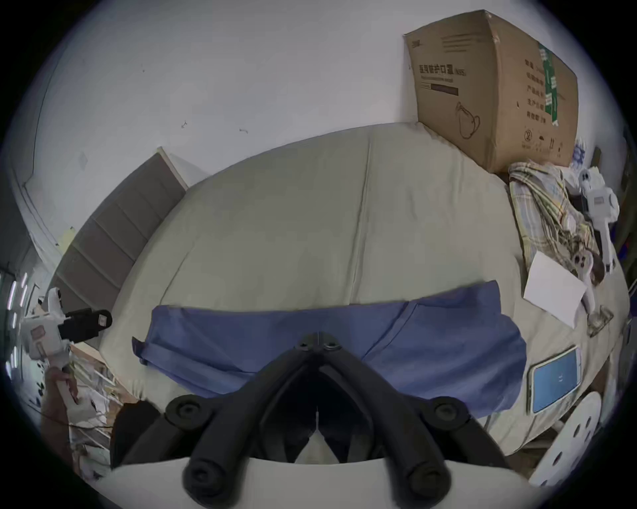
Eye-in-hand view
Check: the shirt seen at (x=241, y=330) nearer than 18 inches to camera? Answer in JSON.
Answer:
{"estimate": true}
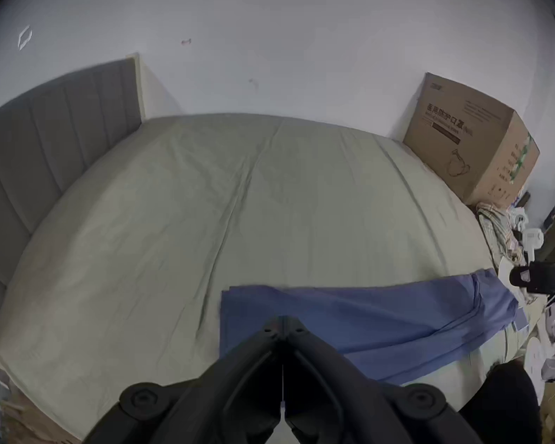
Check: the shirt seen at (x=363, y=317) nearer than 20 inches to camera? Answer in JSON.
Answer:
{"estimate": true}
